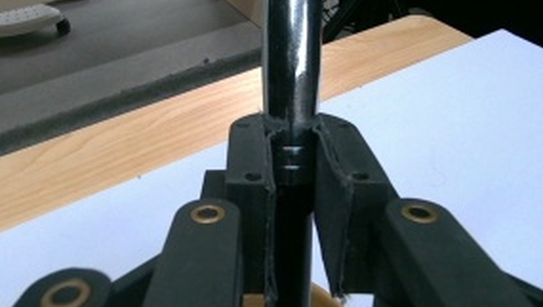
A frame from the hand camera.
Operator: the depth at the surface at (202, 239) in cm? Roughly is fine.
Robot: 6 cm
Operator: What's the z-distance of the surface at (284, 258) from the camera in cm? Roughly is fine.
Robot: 9 cm
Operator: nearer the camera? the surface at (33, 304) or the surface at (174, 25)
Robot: the surface at (33, 304)
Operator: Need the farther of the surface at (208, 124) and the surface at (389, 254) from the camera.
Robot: the surface at (208, 124)
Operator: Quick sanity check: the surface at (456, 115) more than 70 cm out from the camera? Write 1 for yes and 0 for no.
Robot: 0
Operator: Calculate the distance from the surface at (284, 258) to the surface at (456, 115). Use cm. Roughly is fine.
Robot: 29 cm
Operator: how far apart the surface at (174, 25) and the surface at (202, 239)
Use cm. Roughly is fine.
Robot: 177 cm
